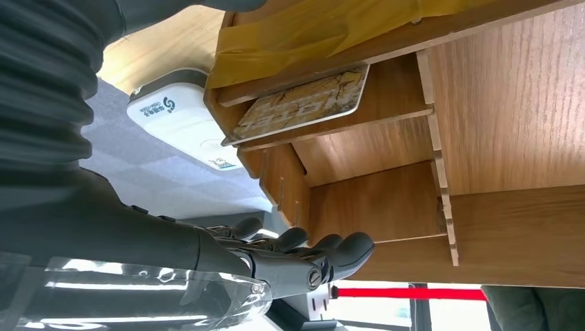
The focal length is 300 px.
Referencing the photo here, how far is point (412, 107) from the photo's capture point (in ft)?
0.44

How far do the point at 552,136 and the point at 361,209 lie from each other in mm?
125

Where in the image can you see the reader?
[172,117]

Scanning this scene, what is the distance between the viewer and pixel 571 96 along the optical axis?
15.9 cm

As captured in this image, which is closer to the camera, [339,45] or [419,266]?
[339,45]

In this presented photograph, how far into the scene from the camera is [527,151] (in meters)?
0.19

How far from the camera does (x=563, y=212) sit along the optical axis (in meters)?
0.19

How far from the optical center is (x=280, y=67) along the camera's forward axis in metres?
0.14

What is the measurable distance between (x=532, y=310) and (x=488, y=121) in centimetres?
66.8

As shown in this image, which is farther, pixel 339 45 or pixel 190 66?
pixel 190 66

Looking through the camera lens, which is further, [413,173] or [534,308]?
[534,308]

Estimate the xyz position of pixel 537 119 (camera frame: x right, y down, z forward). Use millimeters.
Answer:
(144, -29, 172)

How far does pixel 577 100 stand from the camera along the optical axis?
159 millimetres

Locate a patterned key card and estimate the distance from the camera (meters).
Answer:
[299, 103], 0.121 meters

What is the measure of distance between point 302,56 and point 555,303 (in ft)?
2.55

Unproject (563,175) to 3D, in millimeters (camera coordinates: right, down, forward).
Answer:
(179, 4, 194)

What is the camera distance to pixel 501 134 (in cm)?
18.3

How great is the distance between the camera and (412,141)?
20.0 centimetres

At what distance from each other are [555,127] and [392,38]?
0.422 feet
